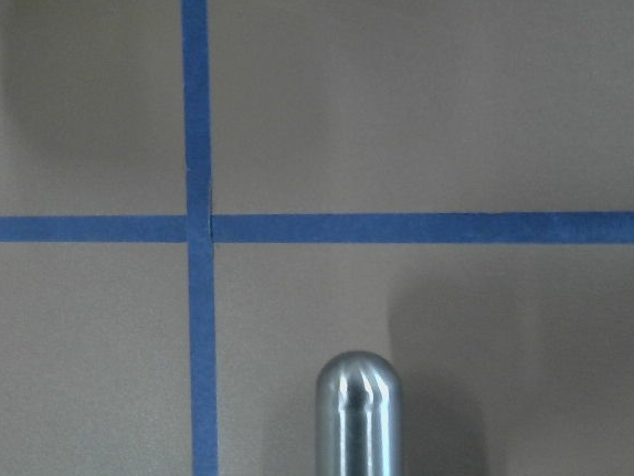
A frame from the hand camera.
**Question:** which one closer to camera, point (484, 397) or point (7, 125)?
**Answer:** point (484, 397)

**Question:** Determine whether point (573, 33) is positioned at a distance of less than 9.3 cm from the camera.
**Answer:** no

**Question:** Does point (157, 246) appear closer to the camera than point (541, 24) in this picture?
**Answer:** no

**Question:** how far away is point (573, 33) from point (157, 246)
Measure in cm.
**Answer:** approximately 15.3 cm

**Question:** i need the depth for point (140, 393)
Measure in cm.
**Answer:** approximately 19.0 cm

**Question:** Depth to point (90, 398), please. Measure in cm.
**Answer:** approximately 19.5 cm

